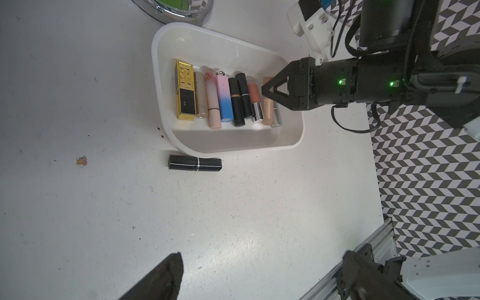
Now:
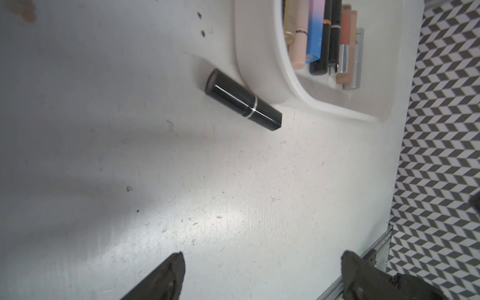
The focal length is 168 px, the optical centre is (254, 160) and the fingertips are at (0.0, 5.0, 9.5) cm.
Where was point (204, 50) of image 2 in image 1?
[164, 144]
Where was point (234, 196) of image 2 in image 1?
[200, 220]
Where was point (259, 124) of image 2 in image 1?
[209, 171]
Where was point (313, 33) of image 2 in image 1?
[223, 106]
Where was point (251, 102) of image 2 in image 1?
[196, 162]
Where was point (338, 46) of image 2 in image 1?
[251, 104]
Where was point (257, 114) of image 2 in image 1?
[203, 167]
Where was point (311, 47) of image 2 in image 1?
[224, 114]
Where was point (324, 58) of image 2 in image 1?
[237, 117]
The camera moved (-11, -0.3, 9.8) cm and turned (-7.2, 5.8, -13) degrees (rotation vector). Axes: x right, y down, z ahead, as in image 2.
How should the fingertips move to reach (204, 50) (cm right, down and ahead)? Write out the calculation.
Match in image 1: (164, 144)
Lens distortion: small
Without the rotation = (164, 144) rotated by (7.2, -5.8, 13) degrees = (147, 97)
Disparity in x = 147 - 204 = -57 px
Pixels from centre = 147 - 254 = -107 px
Depth = (focal length × move right - pixels from centre × move ahead) / disparity = (168 × (-11) - (-107) × 9.8) / (-57) = (-1848 - (-1048.6)) / (-57) = -799.4 / (-57) = 14.0 cm
Right of the camera ≈ -4.2 cm
Down from the camera ≈ -8.7 cm
Offset = (right, down, depth) - fingertips = (-4.2, -8.7, 14.0) - (0.0, 5.0, 9.5) = (-4.2, -13.7, 4.5) cm
Is that point where the fingertips would close? no
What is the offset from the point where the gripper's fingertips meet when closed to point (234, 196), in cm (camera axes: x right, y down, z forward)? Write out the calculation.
Match in image 1: (200, 220)
Lens distortion: small
Without the rotation = (200, 220) rotated by (7.2, -5.8, 13) degrees = (173, 184)
Disparity in x = 173 - 234 = -61 px
Pixels from centre = 173 - 254 = -81 px
Depth = (focal length × move right - pixels from centre × move ahead) / disparity = (168 × (-11) - (-81) × 9.8) / (-61) = (-1848 - (-793.8)) / (-61) = -1054.2 / (-61) = 17.3 cm
Right of the camera ≈ -2.1 cm
Down from the camera ≈ 3.5 cm
Offset = (right, down, depth) - fingertips = (-2.1, 3.5, 17.3) - (0.0, 5.0, 9.5) = (-2.1, -1.5, 7.8) cm
Is that point where the fingertips would close? no
